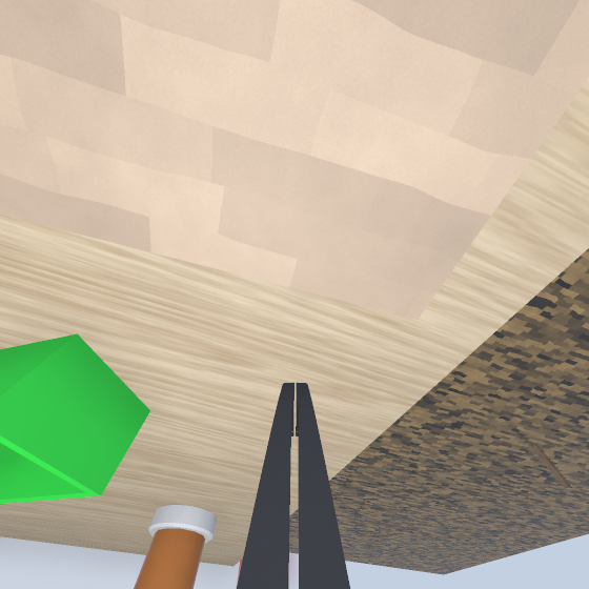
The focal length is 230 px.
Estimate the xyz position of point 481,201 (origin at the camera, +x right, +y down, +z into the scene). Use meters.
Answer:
(0.087, -0.044, 0.109)

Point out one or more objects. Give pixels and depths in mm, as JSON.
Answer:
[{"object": "bin", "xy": [62, 421], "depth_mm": 143}]

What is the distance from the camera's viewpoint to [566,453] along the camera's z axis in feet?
5.59

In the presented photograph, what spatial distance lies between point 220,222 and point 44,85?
0.08 metres

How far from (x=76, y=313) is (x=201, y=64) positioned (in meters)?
0.16

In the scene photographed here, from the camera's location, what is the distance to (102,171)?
10.6 centimetres

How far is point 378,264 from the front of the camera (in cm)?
12.6

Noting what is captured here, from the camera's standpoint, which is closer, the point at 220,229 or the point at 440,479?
the point at 220,229

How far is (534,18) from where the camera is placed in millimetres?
78

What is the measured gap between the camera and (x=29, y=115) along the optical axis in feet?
0.31

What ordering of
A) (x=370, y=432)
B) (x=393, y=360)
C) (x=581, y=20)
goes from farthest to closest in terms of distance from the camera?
(x=370, y=432) → (x=393, y=360) → (x=581, y=20)

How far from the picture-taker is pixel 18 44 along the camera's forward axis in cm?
8.5

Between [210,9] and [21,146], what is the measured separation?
9.9 cm

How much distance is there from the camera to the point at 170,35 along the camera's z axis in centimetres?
8.3

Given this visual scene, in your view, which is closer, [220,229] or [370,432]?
[220,229]

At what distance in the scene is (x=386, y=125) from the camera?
0.310ft

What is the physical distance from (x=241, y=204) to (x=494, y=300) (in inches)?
6.07

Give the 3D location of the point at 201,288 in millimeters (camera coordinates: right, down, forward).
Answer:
(-56, -3, 139)
